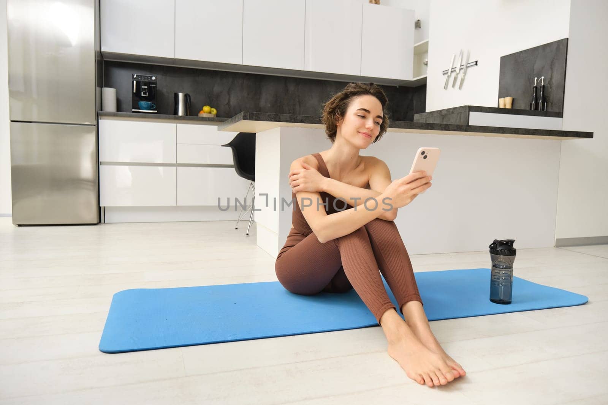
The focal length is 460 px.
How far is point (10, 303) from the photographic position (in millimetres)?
1806

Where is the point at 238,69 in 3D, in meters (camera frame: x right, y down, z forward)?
(-0.71, -1.44, 4.94)

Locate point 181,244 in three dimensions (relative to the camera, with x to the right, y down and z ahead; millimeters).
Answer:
(-858, 296, 3207)

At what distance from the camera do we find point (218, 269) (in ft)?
8.05

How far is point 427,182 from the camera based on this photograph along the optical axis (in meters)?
1.48

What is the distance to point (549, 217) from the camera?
3412 millimetres

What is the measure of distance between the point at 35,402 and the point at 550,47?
3810mm

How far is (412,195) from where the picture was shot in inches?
57.9

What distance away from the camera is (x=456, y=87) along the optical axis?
14.5 feet

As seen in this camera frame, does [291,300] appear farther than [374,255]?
Yes

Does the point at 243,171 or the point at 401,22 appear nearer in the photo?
the point at 243,171

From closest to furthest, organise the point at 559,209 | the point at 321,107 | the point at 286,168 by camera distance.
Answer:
1. the point at 286,168
2. the point at 559,209
3. the point at 321,107

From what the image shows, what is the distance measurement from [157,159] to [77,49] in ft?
3.69

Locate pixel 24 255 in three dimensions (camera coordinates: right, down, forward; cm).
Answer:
(-165, 31, 270)

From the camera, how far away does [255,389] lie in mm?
1168

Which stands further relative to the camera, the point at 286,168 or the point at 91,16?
the point at 91,16

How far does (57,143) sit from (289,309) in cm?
310

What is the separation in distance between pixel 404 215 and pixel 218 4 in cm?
296

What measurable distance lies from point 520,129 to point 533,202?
645 mm

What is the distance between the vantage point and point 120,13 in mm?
4230

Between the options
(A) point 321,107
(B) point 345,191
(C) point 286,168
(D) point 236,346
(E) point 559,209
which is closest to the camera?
(D) point 236,346

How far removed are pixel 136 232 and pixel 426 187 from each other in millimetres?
2898

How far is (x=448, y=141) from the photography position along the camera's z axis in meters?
3.05
